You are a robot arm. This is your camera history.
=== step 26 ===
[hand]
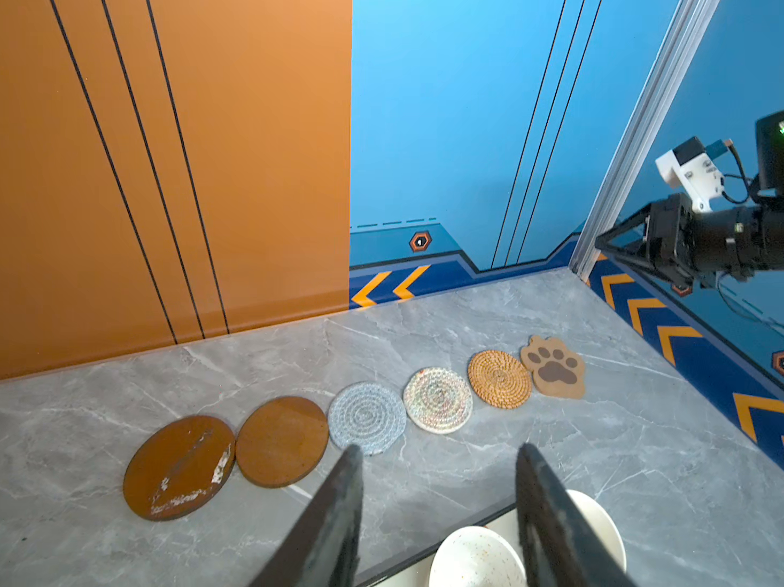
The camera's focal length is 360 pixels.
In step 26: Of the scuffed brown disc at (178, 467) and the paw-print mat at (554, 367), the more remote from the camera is the paw-print mat.
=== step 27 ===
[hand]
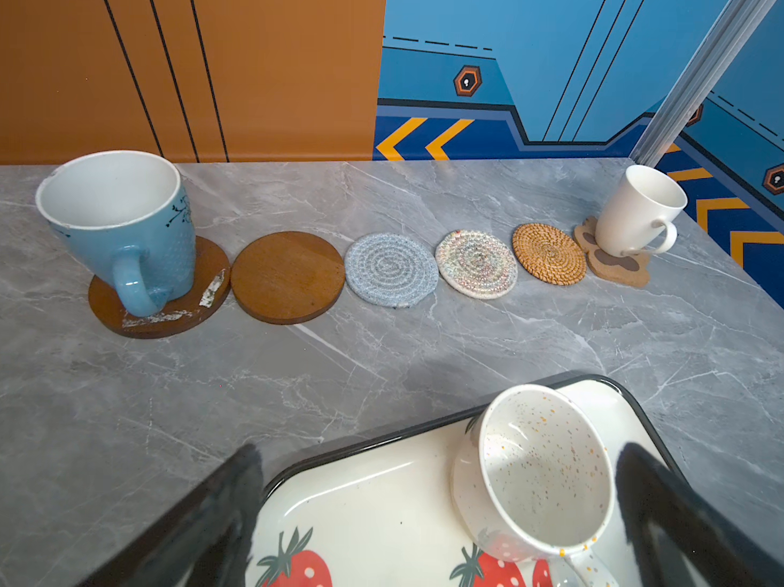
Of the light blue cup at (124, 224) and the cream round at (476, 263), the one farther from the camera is the cream round.
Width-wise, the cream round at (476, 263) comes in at 0.103 m.
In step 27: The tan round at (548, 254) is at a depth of 0.493 m.
